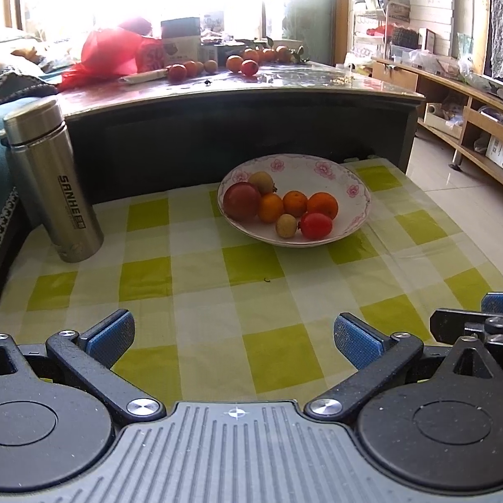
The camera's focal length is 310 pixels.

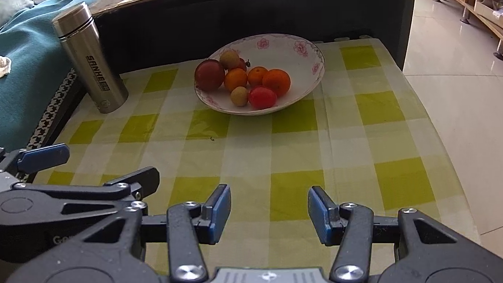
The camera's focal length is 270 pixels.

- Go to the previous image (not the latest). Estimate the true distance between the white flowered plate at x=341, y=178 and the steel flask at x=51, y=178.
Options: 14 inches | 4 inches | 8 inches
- 14 inches
